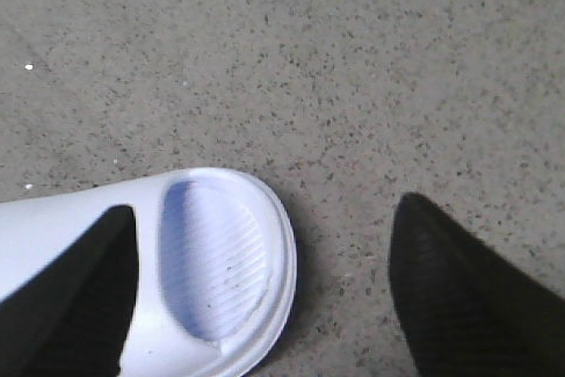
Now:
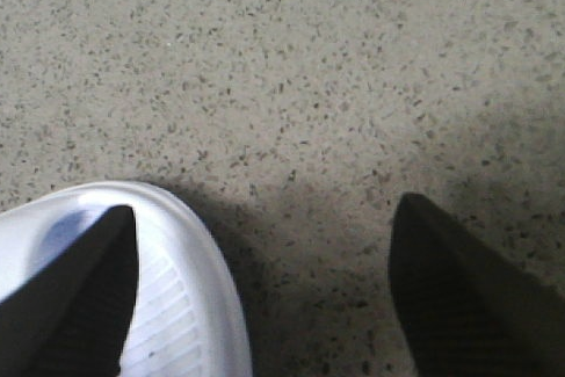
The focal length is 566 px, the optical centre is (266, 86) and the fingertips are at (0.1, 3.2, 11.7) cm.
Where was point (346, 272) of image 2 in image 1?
[360, 234]
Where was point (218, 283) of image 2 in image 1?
[284, 235]
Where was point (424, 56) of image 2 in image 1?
[426, 108]
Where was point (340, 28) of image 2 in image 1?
[372, 88]
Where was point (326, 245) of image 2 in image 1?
[349, 218]
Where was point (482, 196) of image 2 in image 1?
[454, 193]
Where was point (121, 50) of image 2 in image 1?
[217, 93]
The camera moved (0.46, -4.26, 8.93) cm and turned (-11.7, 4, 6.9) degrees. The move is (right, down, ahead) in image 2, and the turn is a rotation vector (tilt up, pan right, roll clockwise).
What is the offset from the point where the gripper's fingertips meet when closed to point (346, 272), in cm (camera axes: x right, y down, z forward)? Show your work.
Same point in image 1: (360, 234)
Lens distortion: small
Without the rotation = (360, 234) rotated by (11.7, -4, -6.9) degrees = (327, 105)
Shift in y = 105 - 272 = -167 px
Pixels from centre = 105 - 86 = 19 px
Depth = (focal length * move down - pixels from centre * move ahead) / shift = (566 * (-4.26) - 19 * 8.93) / (-167) = (-2411.16 - 169.67) / (-167) = -2580.83 / (-167) = 15.5 cm
Right of the camera = (x - centre x) * depth / focal length = (346 - 266) * 15.5 / 566 = 2.2 cm
Down from the camera = (y - centre y) * depth / focal length = (272 - 86) * 15.5 / 566 = 5.1 cm
Offset = (right, down, depth) - fingertips = (2.2, 5.1, 15.5) - (0.1, 3.2, 11.7) = (2.1, 1.9, 3.8) cm
Would the fingertips close on that exact spot? no
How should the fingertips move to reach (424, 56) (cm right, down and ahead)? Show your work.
Same point in image 1: (426, 108)
Lens distortion: small
Without the rotation = (426, 108) rotated by (11.7, -4, -6.9) degrees = (381, -25)
Shift in y = -25 - 56 = -81 px
Pixels from centre = -25 - 86 = -111 px
Depth = (focal length * move down - pixels from centre * move ahead) / shift = (566 * (-4.26) - (-111) * 8.93) / (-81) = (-2411.16 - (-991.23)) / (-81) = -1419.93 / (-81) = 17.5 cm
Right of the camera = (x - centre x) * depth / focal length = (424 - 266) * 17.5 / 566 = 4.9 cm
Down from the camera = (y - centre y) * depth / focal length = (56 - 86) * 17.5 / 566 = -0.9 cm
Offset = (right, down, depth) - fingertips = (4.9, -0.9, 17.5) - (0.1, 3.2, 11.7) = (4.8, -4.1, 5.8) cm
Would the fingertips close on that exact spot? no
